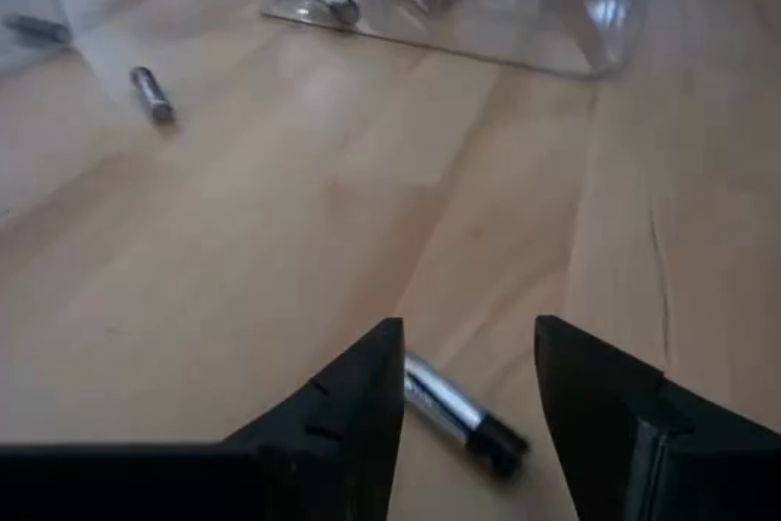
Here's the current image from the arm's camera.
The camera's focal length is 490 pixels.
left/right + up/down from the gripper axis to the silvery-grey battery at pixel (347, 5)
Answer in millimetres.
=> Left 53 millimetres and up 97 millimetres
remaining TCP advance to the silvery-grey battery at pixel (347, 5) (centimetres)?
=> Approx. 21.9 centimetres
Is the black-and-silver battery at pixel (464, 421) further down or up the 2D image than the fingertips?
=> Down
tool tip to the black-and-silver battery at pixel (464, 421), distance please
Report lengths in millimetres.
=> Approx. 25 millimetres
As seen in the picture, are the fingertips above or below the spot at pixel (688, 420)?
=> Above
